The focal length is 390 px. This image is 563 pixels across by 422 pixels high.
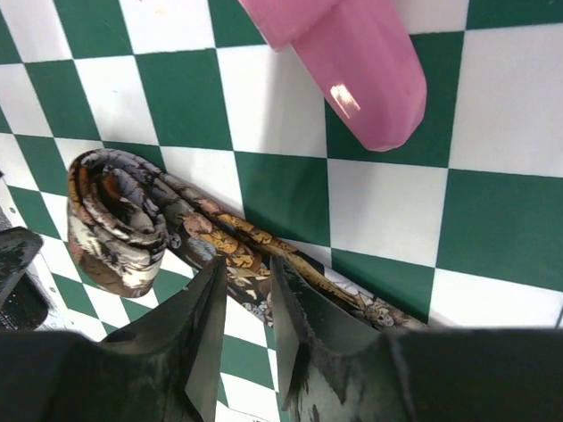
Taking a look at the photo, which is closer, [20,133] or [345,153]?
[345,153]

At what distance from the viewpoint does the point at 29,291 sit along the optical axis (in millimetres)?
304

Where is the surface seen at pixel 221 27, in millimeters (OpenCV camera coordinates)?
(-19, -59, 124)

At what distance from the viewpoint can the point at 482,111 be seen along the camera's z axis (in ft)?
0.348

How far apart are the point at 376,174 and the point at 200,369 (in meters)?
0.081

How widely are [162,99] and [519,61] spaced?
116mm

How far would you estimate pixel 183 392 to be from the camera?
0.062m

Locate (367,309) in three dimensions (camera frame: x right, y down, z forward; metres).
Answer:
(0.032, 0.037, 0.149)

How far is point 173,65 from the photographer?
0.455ft

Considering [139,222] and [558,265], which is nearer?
[558,265]

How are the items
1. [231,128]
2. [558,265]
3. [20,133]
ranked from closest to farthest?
[558,265] → [231,128] → [20,133]

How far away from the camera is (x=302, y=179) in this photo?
5.54 inches

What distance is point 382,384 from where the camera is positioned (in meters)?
0.037

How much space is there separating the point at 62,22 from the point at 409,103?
14.2cm

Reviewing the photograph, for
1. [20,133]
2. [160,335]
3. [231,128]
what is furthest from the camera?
[20,133]

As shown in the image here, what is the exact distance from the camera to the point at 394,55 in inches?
3.47

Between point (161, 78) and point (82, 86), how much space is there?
0.155 feet

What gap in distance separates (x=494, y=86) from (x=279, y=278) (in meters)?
0.077

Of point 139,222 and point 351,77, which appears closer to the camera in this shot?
point 351,77

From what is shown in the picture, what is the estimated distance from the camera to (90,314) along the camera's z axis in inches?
11.15

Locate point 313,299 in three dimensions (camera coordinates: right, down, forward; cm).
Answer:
(0.8, 2.2, 9.8)

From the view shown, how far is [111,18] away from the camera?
5.49 inches

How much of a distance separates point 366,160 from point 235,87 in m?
0.051
